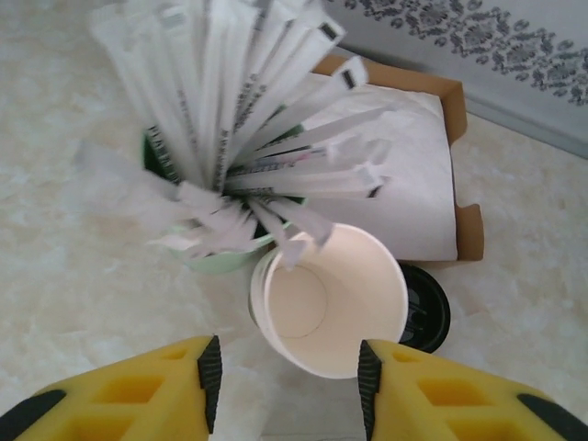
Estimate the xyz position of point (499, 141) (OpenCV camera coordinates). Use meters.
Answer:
(0.281, -0.108, 0.476)

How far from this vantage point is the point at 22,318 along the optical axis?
0.987 ft

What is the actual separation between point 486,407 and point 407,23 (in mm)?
458

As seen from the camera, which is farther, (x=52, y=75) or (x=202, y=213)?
(x=52, y=75)

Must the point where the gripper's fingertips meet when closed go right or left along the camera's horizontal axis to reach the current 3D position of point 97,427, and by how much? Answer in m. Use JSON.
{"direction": "left", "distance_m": 0.033}

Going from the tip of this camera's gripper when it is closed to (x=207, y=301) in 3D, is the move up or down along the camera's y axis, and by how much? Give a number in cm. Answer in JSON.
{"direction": "down", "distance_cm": 3.9}

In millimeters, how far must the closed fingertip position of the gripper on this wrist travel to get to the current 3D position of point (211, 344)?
21

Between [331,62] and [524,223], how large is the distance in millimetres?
315

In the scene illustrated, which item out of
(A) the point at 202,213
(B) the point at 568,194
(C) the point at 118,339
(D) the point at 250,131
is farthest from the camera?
(B) the point at 568,194

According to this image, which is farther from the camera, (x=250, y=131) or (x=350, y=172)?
(x=250, y=131)

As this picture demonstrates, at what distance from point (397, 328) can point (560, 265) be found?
36.9 centimetres

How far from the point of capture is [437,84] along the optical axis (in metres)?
0.409

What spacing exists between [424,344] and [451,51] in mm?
349

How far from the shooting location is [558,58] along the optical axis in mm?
418

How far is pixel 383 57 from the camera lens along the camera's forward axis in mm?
473

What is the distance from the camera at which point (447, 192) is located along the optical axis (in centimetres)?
39.7

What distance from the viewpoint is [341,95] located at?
197 millimetres

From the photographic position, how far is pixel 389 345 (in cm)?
8.5

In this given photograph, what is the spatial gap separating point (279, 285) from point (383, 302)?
100 millimetres

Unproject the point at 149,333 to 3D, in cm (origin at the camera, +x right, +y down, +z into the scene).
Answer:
(-12.4, 9.8, 32.2)

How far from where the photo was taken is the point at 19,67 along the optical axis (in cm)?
34.8

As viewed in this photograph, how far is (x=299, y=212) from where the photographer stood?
0.657ft

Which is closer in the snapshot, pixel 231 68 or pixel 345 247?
pixel 231 68

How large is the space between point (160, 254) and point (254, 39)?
220 millimetres

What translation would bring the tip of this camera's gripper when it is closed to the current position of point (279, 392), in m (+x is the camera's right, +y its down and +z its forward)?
(-0.008, 0.124, 0.243)

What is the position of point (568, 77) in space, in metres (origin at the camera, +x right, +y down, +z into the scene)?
(0.344, -0.179, 0.439)

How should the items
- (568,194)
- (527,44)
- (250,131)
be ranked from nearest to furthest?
(250,131), (527,44), (568,194)
